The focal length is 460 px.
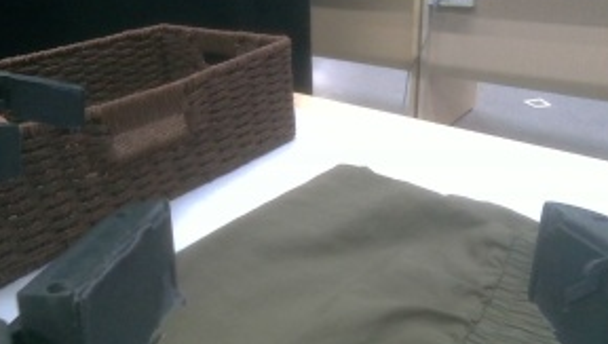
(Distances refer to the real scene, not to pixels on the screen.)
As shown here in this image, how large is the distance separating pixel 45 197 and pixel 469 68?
171.0cm

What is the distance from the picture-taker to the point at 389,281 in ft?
1.02

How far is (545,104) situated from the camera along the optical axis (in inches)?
93.61

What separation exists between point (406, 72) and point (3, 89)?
1842 millimetres

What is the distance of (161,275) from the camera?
0.09 m

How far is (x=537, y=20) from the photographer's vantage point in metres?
1.56

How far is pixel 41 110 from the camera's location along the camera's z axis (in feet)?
0.86

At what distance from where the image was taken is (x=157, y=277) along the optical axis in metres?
0.09

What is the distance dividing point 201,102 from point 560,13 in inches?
58.41

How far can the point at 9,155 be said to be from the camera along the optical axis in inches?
7.45

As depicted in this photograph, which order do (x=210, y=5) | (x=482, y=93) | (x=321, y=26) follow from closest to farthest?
(x=210, y=5), (x=321, y=26), (x=482, y=93)

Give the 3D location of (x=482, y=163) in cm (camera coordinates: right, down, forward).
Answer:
(19.2, -0.9, 49.2)

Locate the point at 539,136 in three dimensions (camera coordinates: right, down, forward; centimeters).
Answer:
(106.9, -16.2, 207.2)

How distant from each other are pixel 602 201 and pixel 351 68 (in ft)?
9.28

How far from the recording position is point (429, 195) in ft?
1.29

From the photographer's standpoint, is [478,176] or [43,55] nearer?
[478,176]

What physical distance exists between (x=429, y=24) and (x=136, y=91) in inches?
56.52

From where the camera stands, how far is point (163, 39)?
68.1 cm

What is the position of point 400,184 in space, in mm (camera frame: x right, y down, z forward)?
(87, 12, 416)

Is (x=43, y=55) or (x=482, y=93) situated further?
(x=482, y=93)

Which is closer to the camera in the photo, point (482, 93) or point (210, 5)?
point (210, 5)

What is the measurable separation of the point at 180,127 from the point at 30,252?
0.556 ft

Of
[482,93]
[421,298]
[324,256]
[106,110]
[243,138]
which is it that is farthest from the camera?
[482,93]
